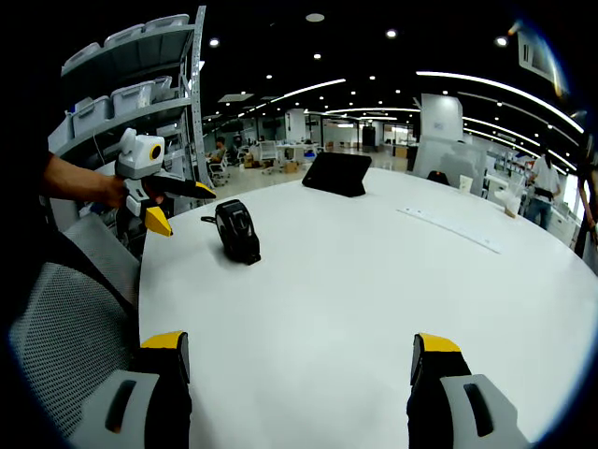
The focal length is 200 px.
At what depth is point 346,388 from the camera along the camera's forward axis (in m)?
0.130

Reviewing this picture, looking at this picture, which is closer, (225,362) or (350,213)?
(225,362)

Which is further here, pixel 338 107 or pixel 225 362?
pixel 338 107

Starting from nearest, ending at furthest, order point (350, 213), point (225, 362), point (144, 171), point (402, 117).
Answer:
point (225, 362) → point (144, 171) → point (350, 213) → point (402, 117)

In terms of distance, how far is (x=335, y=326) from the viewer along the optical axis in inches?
7.47

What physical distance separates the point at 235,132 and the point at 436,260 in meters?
6.264

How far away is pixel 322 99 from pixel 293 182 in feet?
18.883

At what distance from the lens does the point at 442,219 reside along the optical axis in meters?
0.393

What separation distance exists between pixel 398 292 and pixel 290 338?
14.3cm

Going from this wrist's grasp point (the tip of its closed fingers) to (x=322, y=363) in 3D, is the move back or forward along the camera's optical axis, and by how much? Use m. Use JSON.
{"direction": "forward", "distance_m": 0.028}

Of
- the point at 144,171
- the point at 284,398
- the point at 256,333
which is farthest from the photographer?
the point at 144,171

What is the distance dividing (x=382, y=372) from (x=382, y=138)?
5978 millimetres

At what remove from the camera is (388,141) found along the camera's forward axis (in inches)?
189.09

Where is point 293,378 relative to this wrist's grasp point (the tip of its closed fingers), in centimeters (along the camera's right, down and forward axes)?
(-1.1, 6.1, 1.6)

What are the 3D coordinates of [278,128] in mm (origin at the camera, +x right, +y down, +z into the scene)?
(-692, -3278, 5295)

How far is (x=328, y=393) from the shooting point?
5.01 inches

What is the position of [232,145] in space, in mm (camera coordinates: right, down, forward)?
(-2080, -2748, 5200)

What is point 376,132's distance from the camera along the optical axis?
15.704 feet

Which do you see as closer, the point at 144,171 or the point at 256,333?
the point at 256,333

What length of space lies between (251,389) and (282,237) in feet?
0.863

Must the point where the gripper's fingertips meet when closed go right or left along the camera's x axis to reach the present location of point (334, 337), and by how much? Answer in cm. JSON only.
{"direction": "right", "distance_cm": 2.9}

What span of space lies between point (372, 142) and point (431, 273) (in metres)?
5.564

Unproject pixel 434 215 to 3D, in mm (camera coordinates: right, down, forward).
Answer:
(329, -55, 413)

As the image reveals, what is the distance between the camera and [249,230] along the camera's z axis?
296 millimetres

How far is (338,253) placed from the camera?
0.303 m

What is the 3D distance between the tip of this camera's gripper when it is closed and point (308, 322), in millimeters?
77

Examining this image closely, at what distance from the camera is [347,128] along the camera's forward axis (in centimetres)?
495.0
